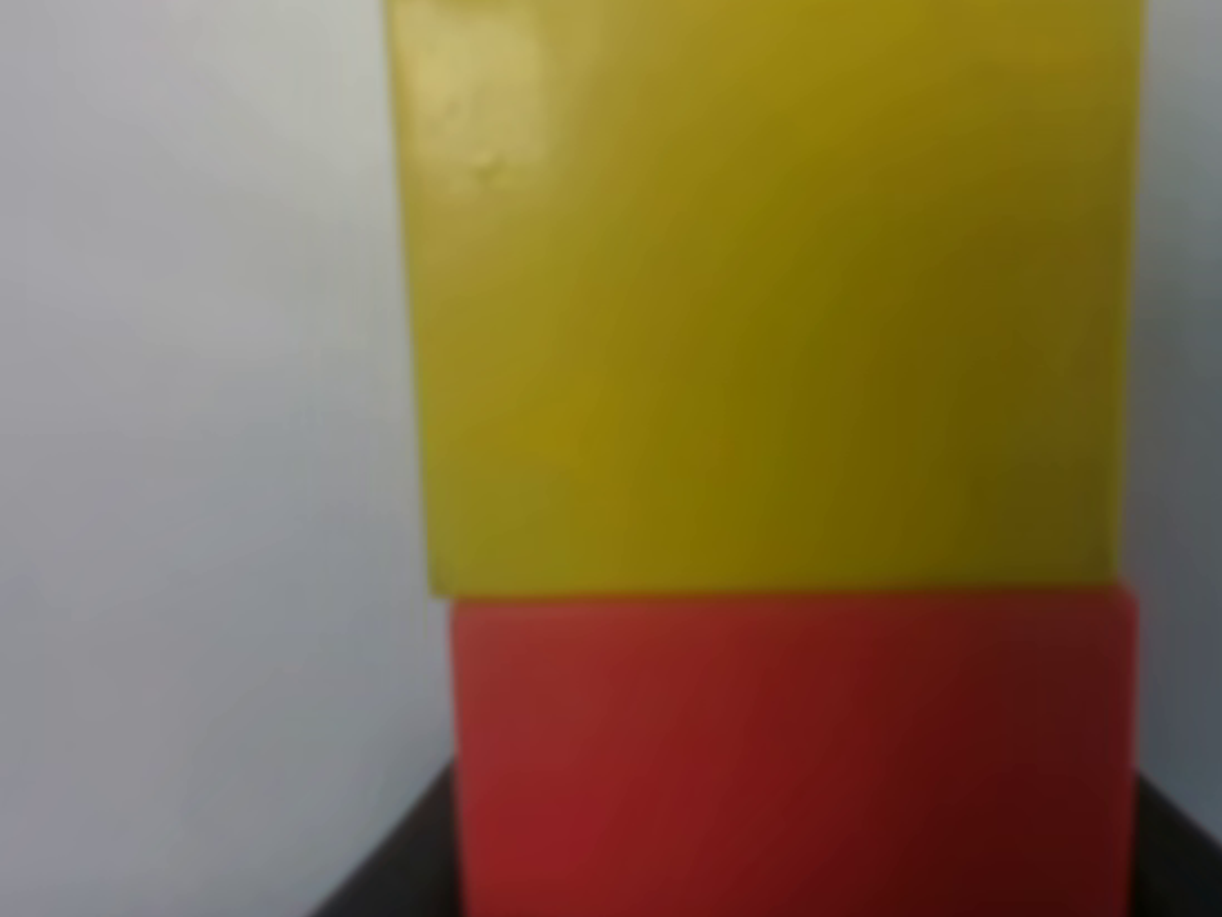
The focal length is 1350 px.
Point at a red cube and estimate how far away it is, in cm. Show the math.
Pixel: (791, 777)
Edge pixels: (457, 782), (1131, 782)
Apparent size = 1131 - 457 = 674 px
Real size ≈ 4.3 cm
Distance from the camera = focal length × real size / apparent size = 1350 × 4.3 / 674 = 8.6 cm
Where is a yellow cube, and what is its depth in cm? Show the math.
Pixel: (766, 245)
Edge pixels: (408, 252), (1127, 252)
Apparent size = 1127 - 408 = 719 px
Real size ≈ 4.3 cm
Distance from the camera = focal length × real size / apparent size = 1350 × 4.3 / 719 = 8.1 cm
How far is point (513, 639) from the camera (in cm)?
8.4
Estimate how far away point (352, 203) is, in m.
0.11
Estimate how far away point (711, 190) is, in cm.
8.0
